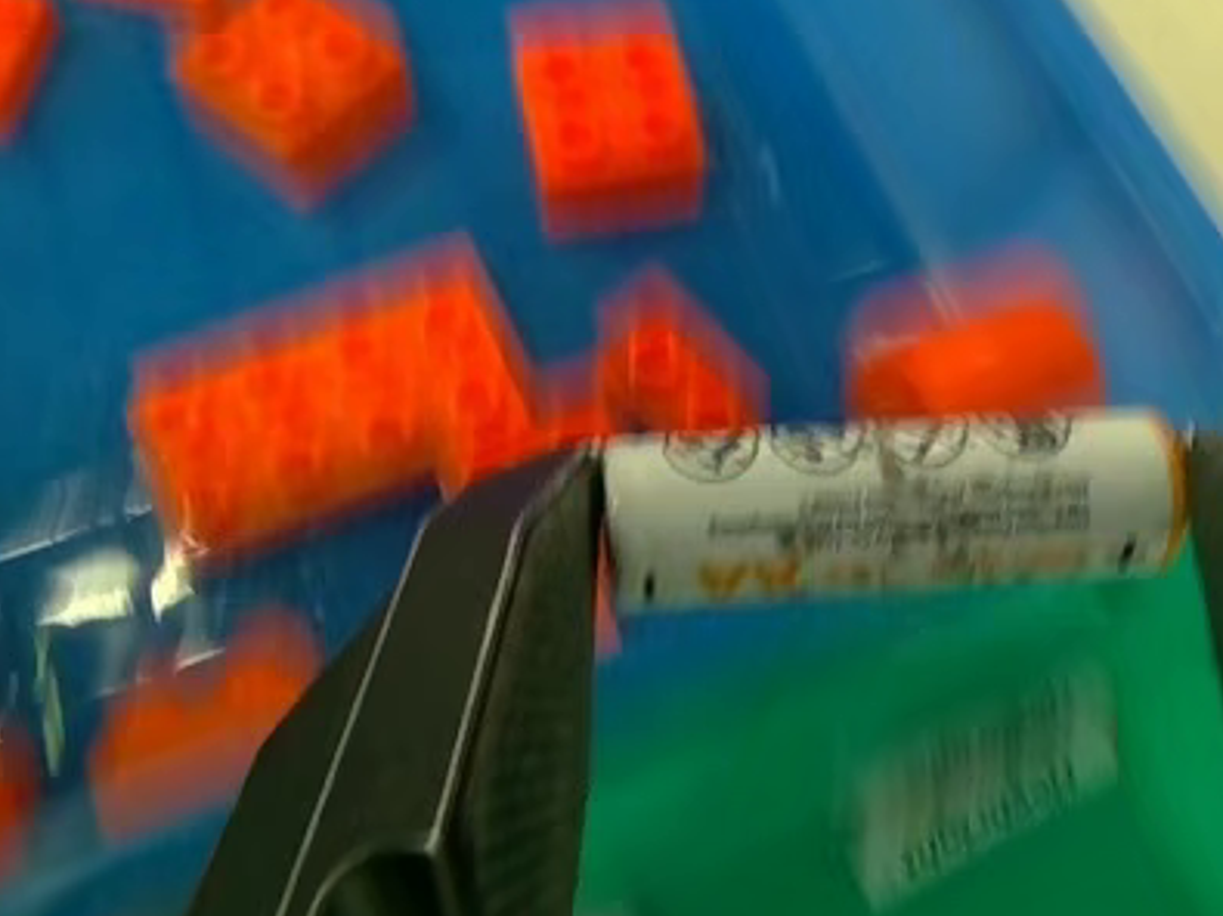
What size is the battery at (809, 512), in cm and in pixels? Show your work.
Physical size: about 4.6 cm
Edges: (608, 526), (1179, 487)
Size in the image = sqrt((1179 - 608)^2 + (526 - 487)^2) = 572 px
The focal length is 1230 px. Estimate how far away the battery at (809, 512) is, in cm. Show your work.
Distance from the camera = focal length * physical size / size in the image = 1230 * 4.6 / 572 = 9.9 cm
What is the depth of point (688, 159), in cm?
22.7
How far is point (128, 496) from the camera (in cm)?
19.9
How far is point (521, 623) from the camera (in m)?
0.07
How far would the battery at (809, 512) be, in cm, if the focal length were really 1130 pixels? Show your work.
Distance from the camera = focal length * physical size / size in the image = 1130 * 4.6 / 572 = 9.1 cm
